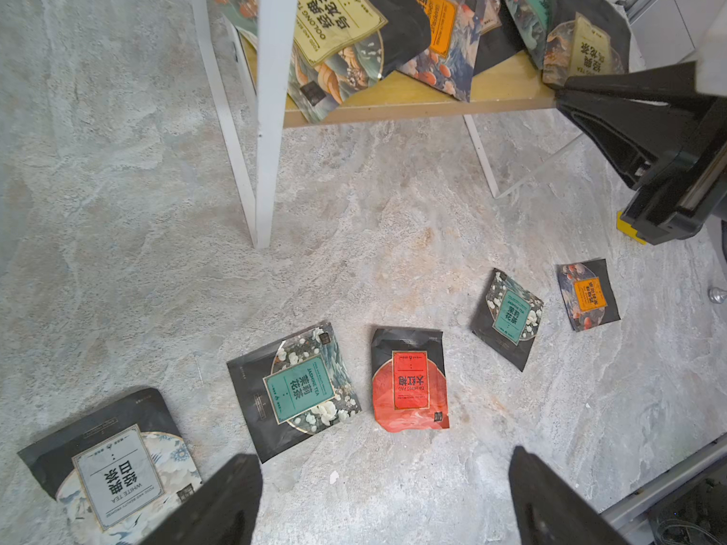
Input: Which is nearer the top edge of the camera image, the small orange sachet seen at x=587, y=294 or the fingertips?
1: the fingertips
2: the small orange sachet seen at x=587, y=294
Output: 2
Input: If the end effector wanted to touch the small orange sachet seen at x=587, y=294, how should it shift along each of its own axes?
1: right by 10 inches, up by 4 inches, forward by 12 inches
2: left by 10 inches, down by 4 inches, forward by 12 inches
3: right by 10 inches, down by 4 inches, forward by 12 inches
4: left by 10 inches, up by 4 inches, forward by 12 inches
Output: 3
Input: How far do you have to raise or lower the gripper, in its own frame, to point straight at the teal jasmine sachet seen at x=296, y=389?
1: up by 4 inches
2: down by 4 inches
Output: 2
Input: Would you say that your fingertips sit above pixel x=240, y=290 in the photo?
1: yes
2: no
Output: 2
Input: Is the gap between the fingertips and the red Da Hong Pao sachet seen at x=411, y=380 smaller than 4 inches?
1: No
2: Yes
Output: 1
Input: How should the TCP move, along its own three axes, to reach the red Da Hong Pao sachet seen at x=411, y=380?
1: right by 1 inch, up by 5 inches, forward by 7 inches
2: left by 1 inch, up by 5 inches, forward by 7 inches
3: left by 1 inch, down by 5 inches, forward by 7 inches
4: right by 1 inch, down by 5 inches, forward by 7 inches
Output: 4
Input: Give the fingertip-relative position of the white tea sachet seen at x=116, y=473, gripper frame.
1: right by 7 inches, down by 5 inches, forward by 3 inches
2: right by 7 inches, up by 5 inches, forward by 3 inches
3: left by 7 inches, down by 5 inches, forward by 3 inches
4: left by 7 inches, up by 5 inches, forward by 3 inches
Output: 3
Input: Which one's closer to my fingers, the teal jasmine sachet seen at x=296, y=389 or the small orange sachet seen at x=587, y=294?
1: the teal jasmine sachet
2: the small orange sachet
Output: 1
